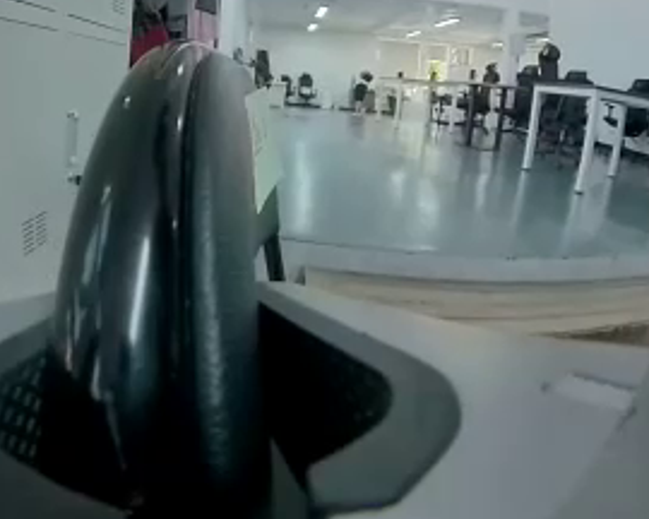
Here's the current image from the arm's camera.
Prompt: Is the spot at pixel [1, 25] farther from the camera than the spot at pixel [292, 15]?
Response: nope

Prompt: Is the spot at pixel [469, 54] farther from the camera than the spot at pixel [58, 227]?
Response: yep

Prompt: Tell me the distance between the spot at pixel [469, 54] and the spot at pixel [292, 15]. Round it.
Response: about 3.4 m

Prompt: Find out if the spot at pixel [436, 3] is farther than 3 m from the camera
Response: yep

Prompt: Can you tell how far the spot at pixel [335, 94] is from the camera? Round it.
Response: about 6.2 m

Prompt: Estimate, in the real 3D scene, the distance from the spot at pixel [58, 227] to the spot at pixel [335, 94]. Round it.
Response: about 6.3 m

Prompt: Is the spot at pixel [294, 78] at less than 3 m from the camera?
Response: nope

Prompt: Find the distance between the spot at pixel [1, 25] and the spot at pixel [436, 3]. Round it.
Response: about 7.1 m

